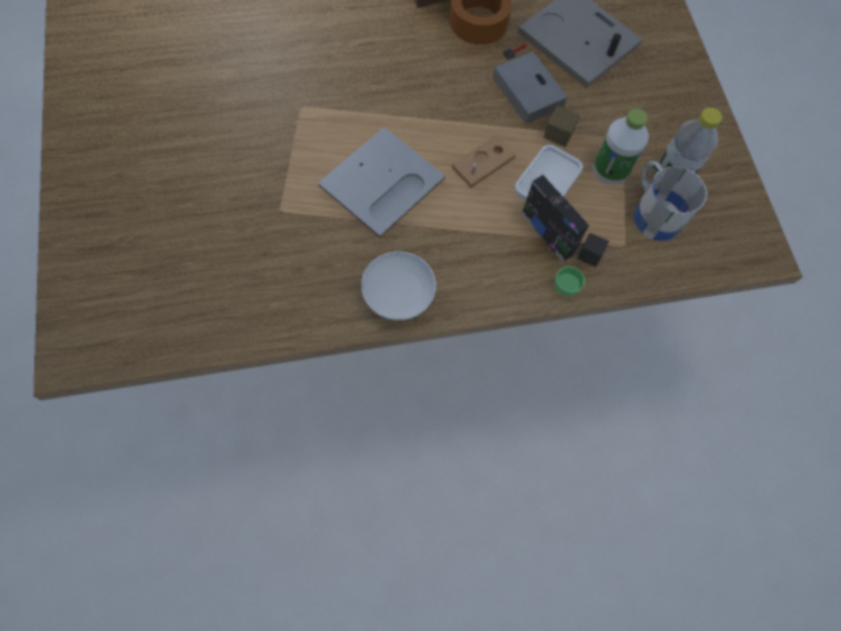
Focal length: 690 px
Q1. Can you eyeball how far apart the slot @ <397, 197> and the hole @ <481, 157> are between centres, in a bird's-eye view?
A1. 16.4 cm

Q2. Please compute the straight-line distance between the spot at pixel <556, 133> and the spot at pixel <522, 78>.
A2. 12.8 cm

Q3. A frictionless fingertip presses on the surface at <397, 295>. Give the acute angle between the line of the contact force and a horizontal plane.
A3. 90 degrees

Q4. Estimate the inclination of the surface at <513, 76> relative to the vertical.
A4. 89 degrees

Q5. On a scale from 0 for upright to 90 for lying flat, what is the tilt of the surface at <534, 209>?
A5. 0 degrees

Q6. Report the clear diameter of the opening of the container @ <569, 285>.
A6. 4.2 cm

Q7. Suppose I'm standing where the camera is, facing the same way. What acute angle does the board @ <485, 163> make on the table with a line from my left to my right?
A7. 39 degrees

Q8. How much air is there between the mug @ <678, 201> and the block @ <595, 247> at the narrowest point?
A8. 7.7 cm

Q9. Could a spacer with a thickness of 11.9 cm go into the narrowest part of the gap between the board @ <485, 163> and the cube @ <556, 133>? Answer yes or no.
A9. no

